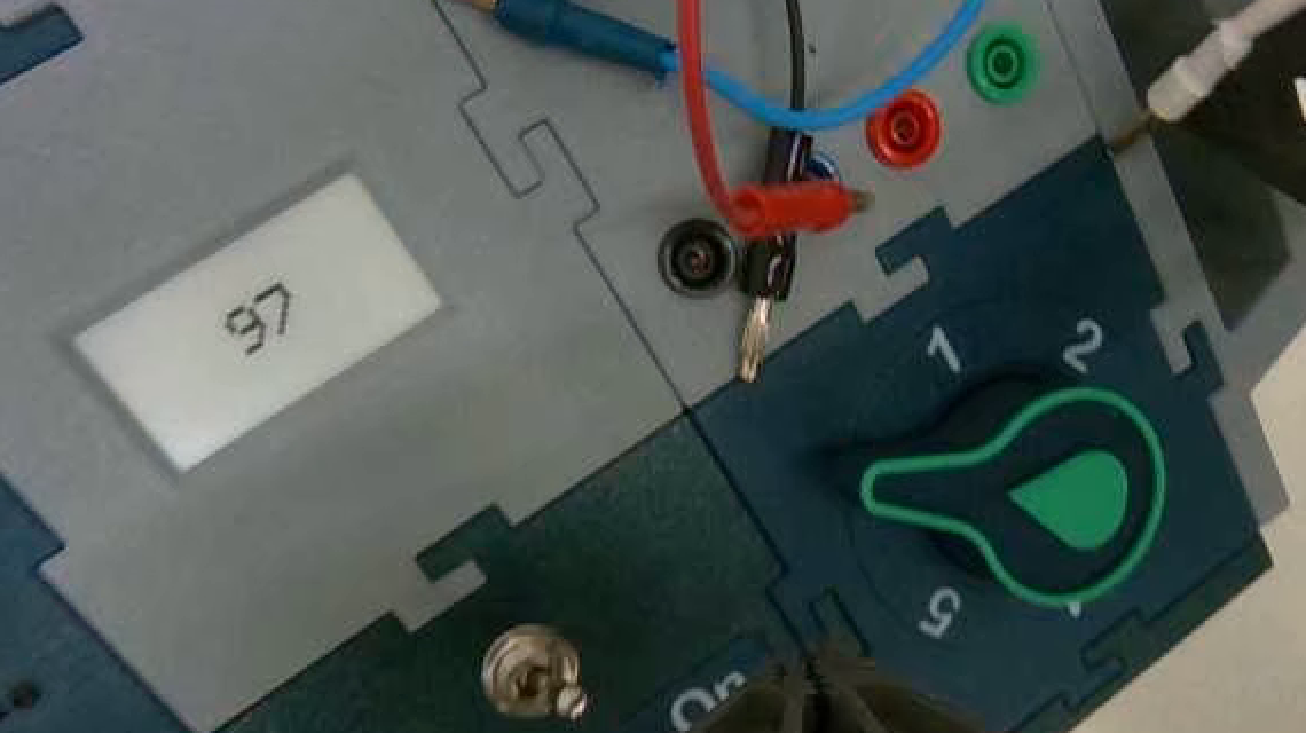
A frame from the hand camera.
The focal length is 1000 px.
Q: Seen from the camera, in which direction would pushing the display sideways never bring it nearer to the green-rimmed knob: left or right?
A: Left.
Q: On a mirror-reversed display of this view, which side of the green-rimmed knob would the display show up on, left or right?
A: Right.
Q: Measuring distance in pixels from the image's bottom edge, which of the green-rimmed knob or the display is closer?
A: The green-rimmed knob.
